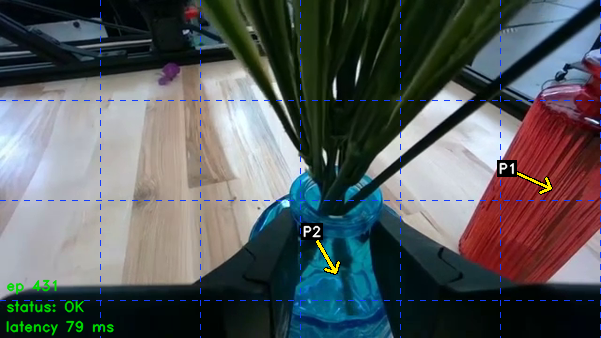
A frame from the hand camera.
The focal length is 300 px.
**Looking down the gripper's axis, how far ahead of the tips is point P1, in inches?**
1.3

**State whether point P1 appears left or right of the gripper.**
right

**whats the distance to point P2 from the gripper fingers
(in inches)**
0.7

